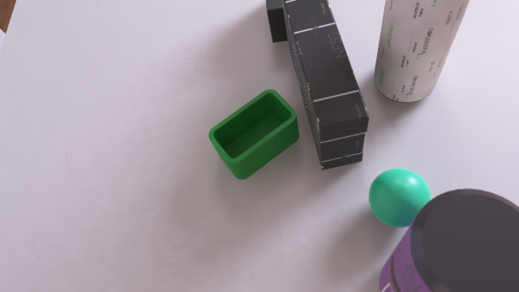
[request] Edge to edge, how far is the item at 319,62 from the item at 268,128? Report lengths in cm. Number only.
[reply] 1.1
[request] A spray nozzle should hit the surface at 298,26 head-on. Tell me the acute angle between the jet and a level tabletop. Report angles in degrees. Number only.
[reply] 90
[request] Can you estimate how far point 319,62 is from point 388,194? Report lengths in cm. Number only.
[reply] 10.4
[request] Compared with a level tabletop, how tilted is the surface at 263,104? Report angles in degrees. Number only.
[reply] 90
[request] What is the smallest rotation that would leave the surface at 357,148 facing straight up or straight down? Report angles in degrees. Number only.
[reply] 90
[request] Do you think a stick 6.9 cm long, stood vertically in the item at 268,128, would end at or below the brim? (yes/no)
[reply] No.
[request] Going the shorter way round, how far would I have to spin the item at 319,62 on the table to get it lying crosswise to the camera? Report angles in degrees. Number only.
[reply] 80
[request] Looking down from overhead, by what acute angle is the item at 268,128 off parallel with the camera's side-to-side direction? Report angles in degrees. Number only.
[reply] 36
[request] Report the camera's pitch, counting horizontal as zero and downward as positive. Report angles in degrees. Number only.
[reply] 62
